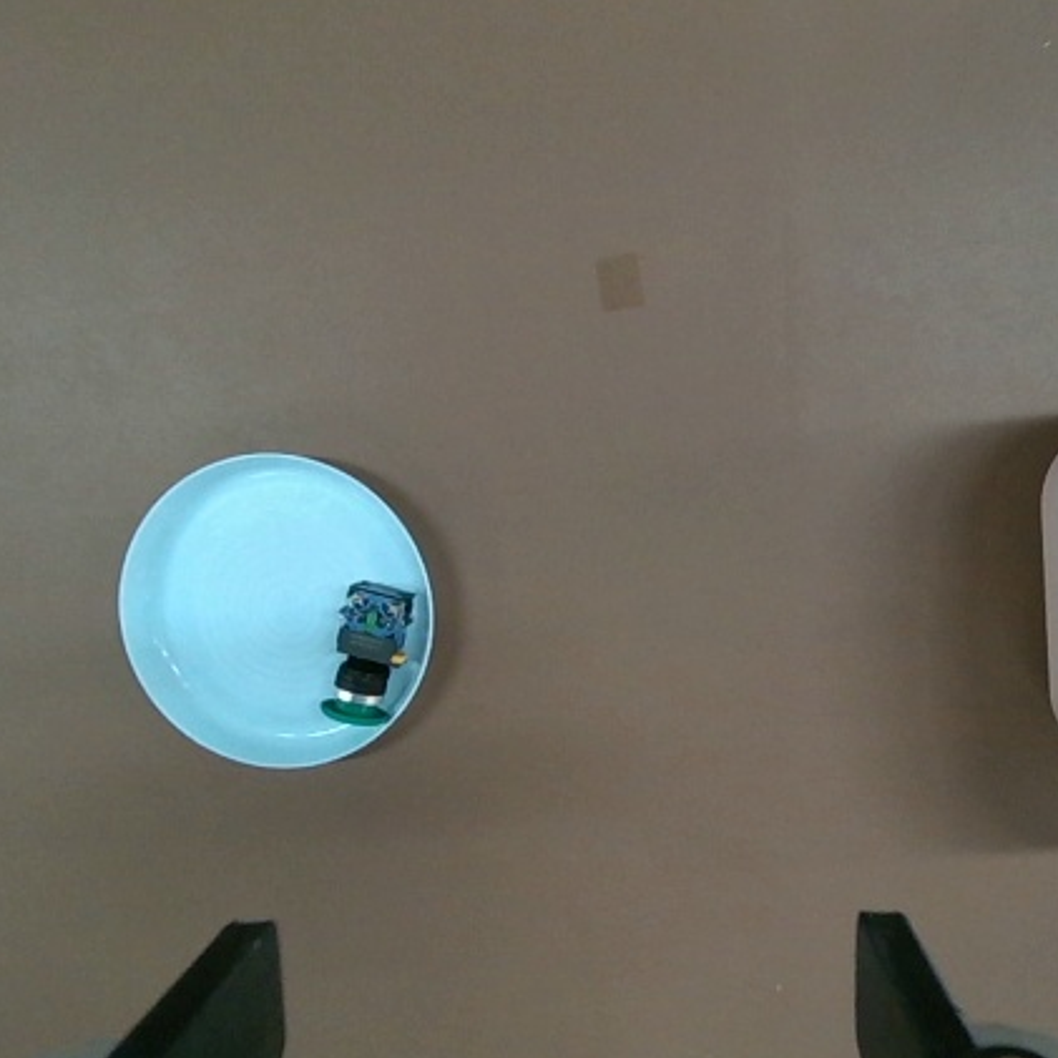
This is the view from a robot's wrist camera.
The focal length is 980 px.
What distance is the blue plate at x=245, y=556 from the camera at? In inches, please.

22.6 inches or so.

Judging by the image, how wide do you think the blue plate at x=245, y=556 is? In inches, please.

Maybe 7.3 inches.

